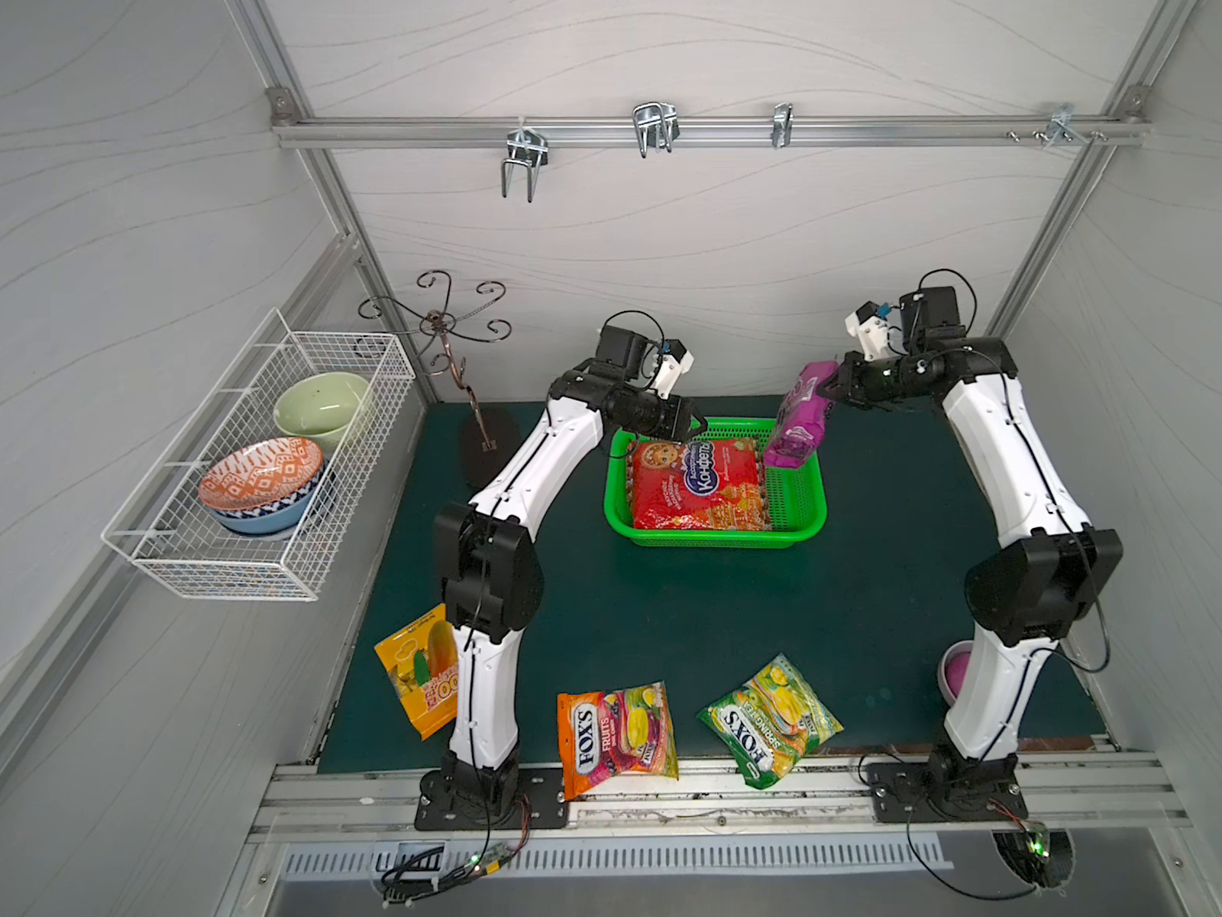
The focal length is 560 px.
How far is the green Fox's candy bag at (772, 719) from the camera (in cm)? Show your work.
True size: about 14.8 cm
Edges: (731, 751), (813, 687)
Size in the image = sqrt((813 - 731)^2 + (751 - 687)^2) = 104 px
Distance from the camera = focal length * true size / size in the image = 560 * 14.8 / 104 = 79.7 cm
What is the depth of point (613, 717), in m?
0.795
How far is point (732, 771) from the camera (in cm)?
78.4
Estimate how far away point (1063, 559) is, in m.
0.550
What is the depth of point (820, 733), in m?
0.781
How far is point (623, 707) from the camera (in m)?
0.800
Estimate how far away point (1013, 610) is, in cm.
52.0
